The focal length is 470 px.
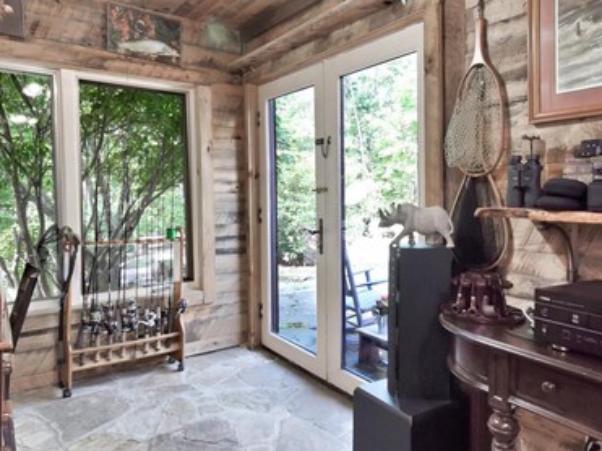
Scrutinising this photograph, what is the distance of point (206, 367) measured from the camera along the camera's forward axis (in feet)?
12.2

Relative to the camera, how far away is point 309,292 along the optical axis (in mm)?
3503

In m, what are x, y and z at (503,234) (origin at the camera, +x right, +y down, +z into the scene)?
(0.86, 0.03, 1.92)

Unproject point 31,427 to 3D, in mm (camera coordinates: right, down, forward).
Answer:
(-1491, 1113, 2922)

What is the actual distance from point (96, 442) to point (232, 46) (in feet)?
9.85

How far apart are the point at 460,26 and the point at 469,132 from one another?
537 millimetres

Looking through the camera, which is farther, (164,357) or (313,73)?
(164,357)

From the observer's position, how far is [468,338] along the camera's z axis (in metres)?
1.54

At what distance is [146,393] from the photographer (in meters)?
3.31

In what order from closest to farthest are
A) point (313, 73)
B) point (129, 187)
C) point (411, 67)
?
1. point (411, 67)
2. point (313, 73)
3. point (129, 187)

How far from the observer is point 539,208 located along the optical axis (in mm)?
1498

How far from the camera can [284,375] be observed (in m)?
3.50

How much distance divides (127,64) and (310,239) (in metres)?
1.90

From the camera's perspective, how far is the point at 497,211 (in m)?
1.64

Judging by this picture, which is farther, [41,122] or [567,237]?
[41,122]

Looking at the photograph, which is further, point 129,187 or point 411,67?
point 129,187

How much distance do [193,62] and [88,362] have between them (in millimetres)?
2357

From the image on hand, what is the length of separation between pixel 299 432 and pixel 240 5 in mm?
2940

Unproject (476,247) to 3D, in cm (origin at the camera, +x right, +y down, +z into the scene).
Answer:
(77, 9, 200)

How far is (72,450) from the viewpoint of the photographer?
2655mm

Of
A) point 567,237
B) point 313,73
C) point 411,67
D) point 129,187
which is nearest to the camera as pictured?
point 567,237

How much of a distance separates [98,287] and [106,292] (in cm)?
7

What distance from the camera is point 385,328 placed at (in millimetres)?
2847
